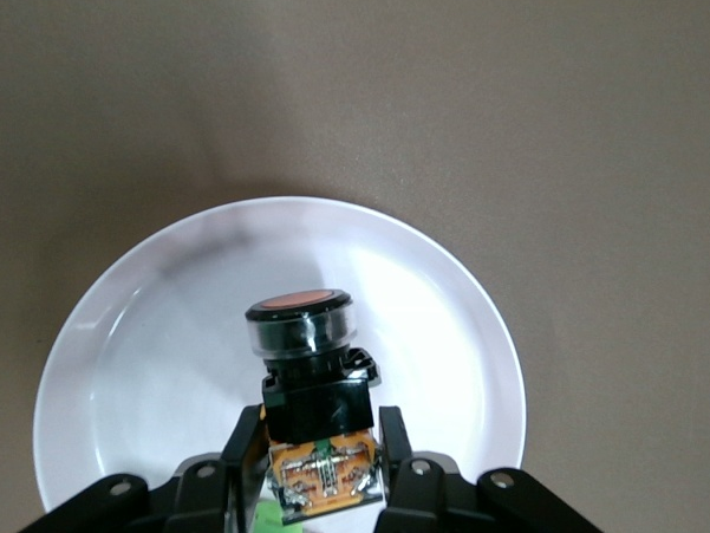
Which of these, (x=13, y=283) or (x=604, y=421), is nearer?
(x=13, y=283)

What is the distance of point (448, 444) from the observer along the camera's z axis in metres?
0.190

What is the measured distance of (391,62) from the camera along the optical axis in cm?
17.3

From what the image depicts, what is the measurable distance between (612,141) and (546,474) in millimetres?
150

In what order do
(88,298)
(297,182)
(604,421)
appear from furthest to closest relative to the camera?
(604,421)
(297,182)
(88,298)

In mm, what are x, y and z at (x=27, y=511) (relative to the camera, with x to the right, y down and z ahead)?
(-129, 96, 179)

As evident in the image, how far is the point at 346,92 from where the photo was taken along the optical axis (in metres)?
0.173

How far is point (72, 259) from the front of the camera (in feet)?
0.550

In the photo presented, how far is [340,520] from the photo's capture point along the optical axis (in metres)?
0.191

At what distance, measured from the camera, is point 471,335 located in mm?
182

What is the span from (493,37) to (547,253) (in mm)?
90

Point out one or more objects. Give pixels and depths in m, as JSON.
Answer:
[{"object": "pale pink plate", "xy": [125, 368], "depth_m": 0.169}, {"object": "orange switch", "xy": [308, 368], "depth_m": 0.133}]

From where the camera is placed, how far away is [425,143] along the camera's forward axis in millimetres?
179

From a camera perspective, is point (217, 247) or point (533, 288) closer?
point (217, 247)

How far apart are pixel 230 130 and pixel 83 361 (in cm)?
9.9

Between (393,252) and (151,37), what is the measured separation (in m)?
0.117

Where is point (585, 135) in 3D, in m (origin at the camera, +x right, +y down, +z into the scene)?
(0.095, -0.054, 0.187)

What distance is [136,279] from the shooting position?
15.9 cm
